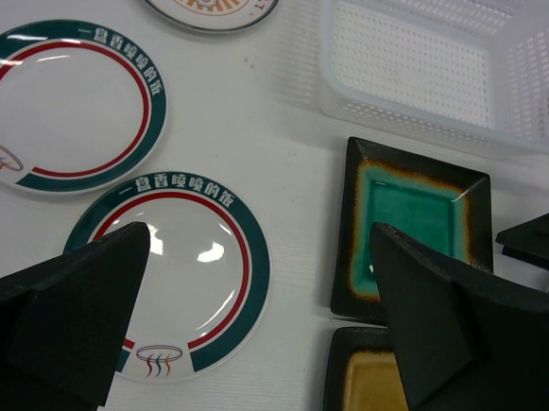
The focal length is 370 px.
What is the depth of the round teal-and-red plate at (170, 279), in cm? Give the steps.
Actual span ≈ 19.4 cm
Edges: (135, 178), (217, 363)
Span in pixels = √((217 - 135)² + (363 - 178)²) = 202 px
Distance from the camera = focal length × actual span / span in pixels = 370 × 19.4 / 202 = 35.5 cm
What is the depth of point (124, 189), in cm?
36.3
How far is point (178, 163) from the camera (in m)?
0.401
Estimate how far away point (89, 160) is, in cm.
37.3
